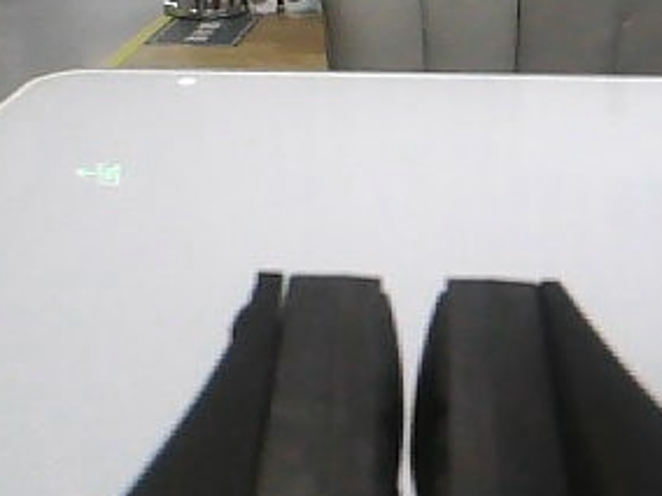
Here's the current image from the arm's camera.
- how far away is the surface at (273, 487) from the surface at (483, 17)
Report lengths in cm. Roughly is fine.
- Around 118 centimeters.
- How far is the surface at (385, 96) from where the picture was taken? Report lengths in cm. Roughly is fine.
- Around 88 centimeters.
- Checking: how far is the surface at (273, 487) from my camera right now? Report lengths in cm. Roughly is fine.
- Around 9 centimeters.
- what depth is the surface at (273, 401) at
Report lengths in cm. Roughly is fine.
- Around 10 centimeters.
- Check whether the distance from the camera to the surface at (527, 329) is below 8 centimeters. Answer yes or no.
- No.
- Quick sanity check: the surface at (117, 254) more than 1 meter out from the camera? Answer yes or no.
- No.
